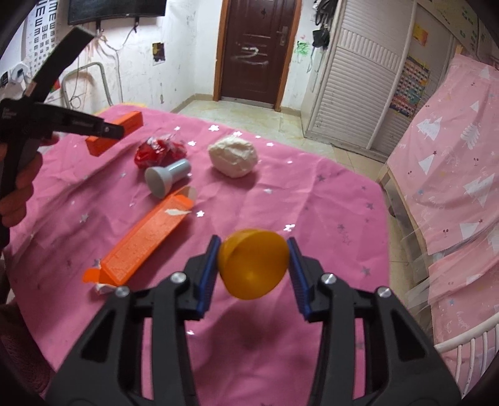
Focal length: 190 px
Would the paper ball located at column 233, row 155 make it through a 100 millimetres-wide passage? Answer yes or no.
Yes.

What's the camera's distance to the paper ball located at column 233, row 155 (mm)?
204 millimetres.

Distance of the cloth located at column 253, row 353 from the lens (mm)?
98 millimetres.

Give the depth of the orange carton located at column 120, row 264 relative to the camera. In mm, please.
110 millimetres.

